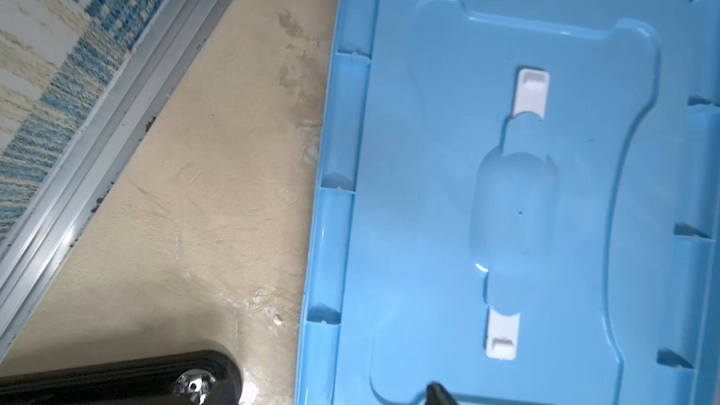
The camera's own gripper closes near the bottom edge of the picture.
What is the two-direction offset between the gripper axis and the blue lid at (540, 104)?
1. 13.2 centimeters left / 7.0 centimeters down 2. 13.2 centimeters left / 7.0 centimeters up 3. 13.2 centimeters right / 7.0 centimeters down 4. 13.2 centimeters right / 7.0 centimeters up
4. 13.2 centimeters right / 7.0 centimeters up
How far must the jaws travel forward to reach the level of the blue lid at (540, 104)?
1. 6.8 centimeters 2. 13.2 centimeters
2. 13.2 centimeters
